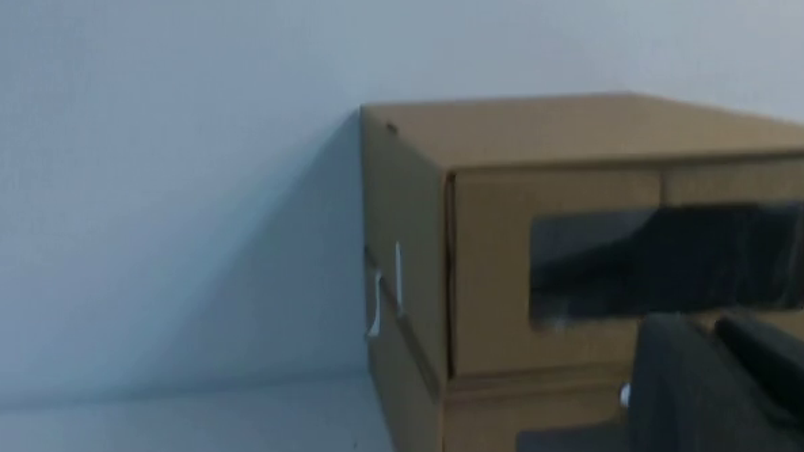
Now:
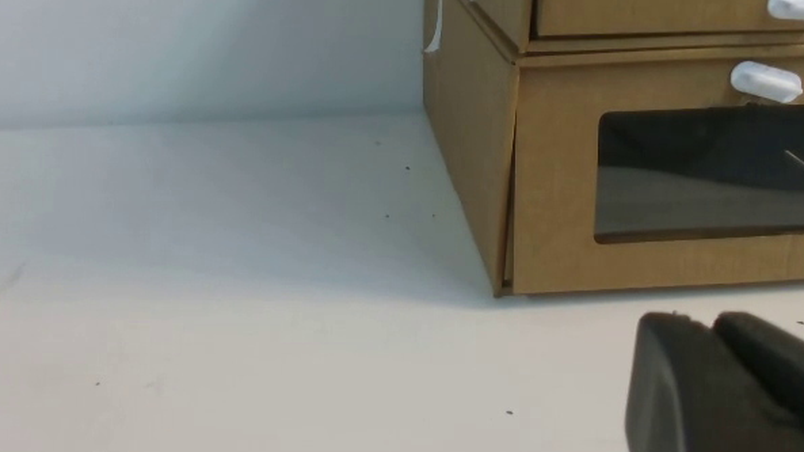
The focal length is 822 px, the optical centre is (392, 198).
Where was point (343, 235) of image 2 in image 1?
out of view
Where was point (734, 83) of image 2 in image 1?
[622, 401]
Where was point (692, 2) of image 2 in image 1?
[578, 344]
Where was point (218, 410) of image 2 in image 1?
out of view
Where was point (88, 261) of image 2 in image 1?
out of view
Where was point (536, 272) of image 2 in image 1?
out of view
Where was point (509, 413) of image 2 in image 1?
out of view
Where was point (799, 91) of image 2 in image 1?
hidden
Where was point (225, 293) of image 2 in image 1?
out of view
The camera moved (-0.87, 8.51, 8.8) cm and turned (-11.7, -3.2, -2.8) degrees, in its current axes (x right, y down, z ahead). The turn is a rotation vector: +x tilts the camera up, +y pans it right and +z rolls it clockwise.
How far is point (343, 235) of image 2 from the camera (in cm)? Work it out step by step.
Same point in image 1: out of view, so can't triangulate
Estimated depth ≈ 55.2 cm
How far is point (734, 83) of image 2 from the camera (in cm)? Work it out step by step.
Same point in image 1: (622, 401)
Lens distortion: small
With the camera's turn undone = (622, 401) rotated by (11.7, 3.2, 2.8) degrees = (659, 243)
Disparity in y = 243 − 83 = 160 px
Pixels from centre = 243 − 198 = 45 px
Depth = (focal length × move down − pixels from centre × move ahead) / disparity = (822 × 8.51 − 45 × 8.8) / 160 = (6995.22 − 396) / 160 = 6599.22 / 160 = 41.2 cm
